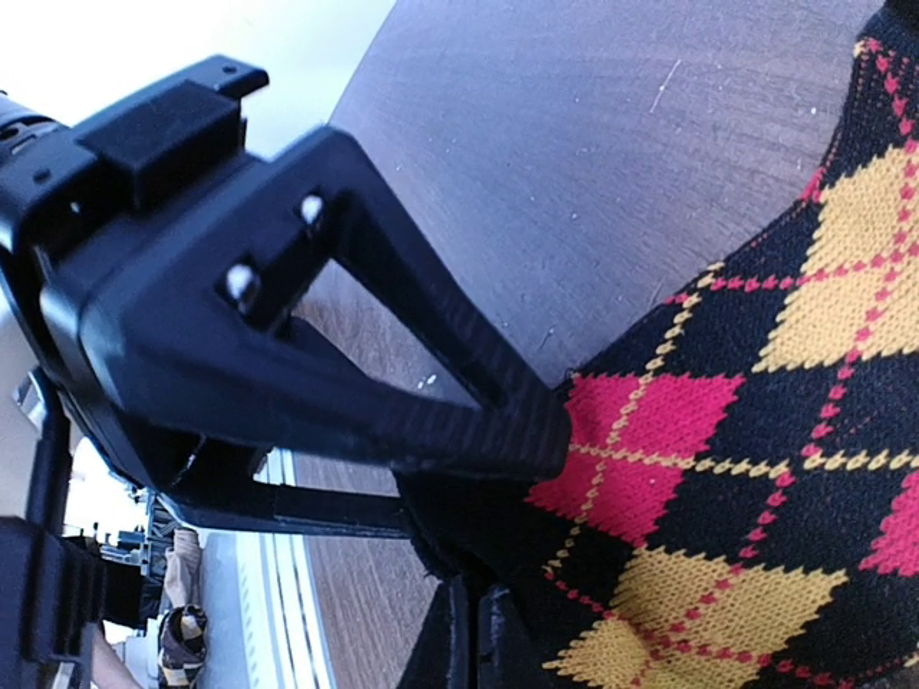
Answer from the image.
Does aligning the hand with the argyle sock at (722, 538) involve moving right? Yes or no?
Yes.
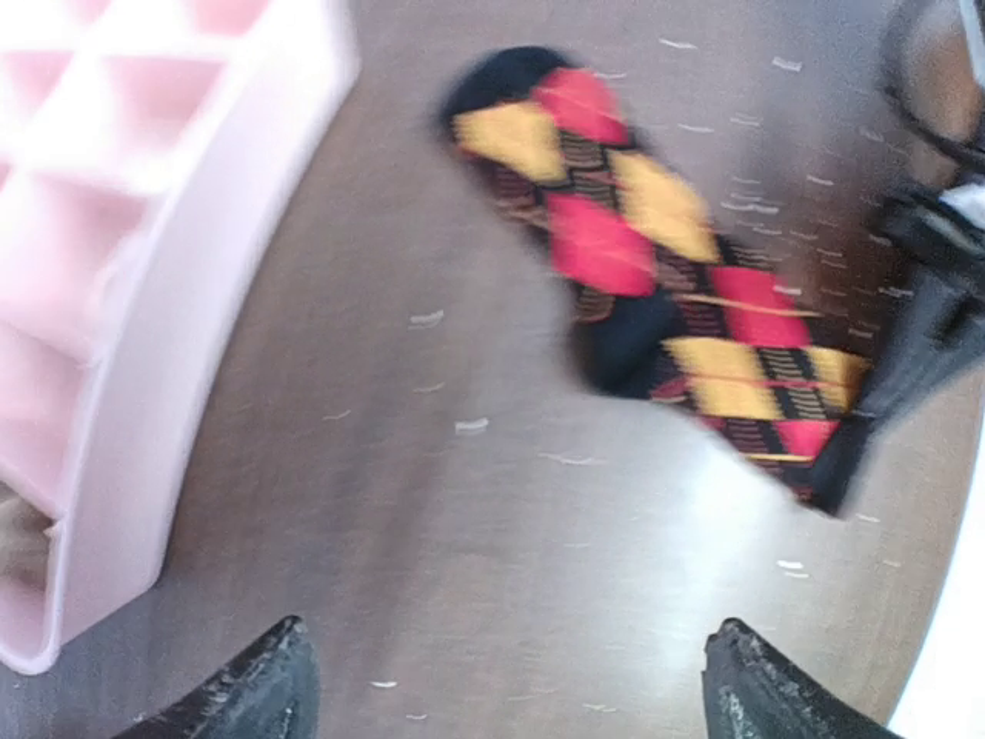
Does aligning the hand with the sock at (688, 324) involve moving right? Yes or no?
Yes.
